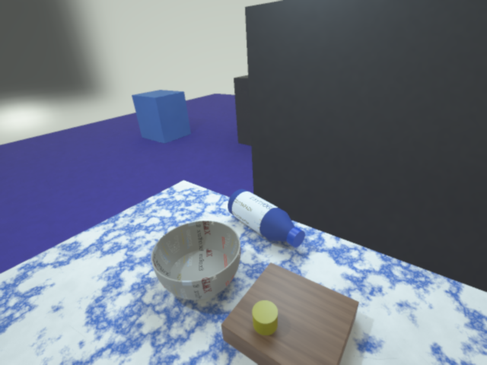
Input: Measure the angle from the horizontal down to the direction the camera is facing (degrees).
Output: 28
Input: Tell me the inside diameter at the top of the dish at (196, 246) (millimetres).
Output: 122
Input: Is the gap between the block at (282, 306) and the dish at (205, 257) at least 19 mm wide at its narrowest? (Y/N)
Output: Y
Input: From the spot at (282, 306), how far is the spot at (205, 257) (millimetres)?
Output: 157
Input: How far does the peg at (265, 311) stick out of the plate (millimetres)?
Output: 20
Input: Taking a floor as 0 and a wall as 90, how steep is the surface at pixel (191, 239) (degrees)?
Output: 72
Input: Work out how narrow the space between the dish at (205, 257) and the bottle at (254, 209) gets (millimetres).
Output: 53
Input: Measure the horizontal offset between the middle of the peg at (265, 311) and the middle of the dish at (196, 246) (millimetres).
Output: 136
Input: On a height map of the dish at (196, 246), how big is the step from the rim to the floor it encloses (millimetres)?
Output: 49
